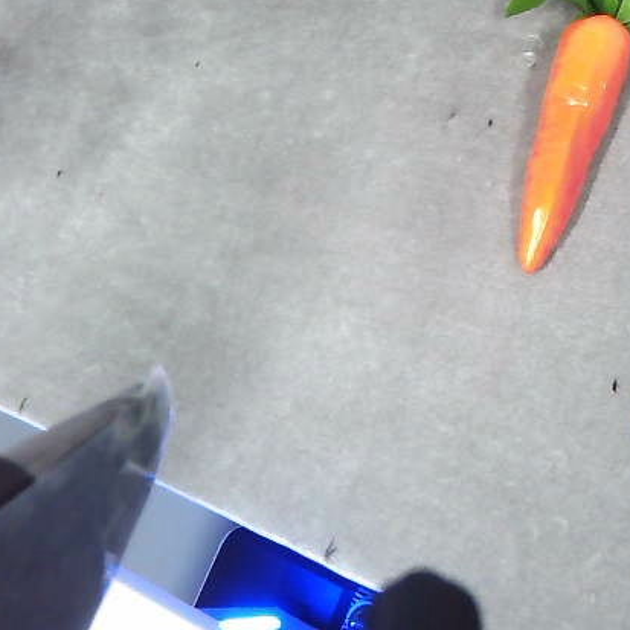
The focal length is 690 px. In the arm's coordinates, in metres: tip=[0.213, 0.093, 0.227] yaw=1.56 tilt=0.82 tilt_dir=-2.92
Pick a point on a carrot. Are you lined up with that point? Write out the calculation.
Carrot: at (571, 133)
Going straight down, the gripper lands at: (514, 496)
Offset right in the image ≈ 0.041 m
Offset up in the image ≈ 0.170 m
Image right, in the arm's axes = (cos(yaw), sin(yaw)) = (cos(1.56), sin(1.56)) = (0.011, 1.000)
Image up, in the arm's axes = (-sin(yaw), cos(yaw)) = (-1.000, 0.011)
Move = offset right × image right + offset up × image up = 0.041 × (0.011, 1.000) + 0.170 × (-1.000, 0.011) = (-0.170, 0.043) m
New position = tip + move = (0.213, 0.093) + (-0.170, 0.043) = (0.043, 0.136) m
Distance to move = √((-0.170)² + 0.043²) = 0.175 m
Lined up (within 0.02 m)? 0.175 ≥ 0.02, so no
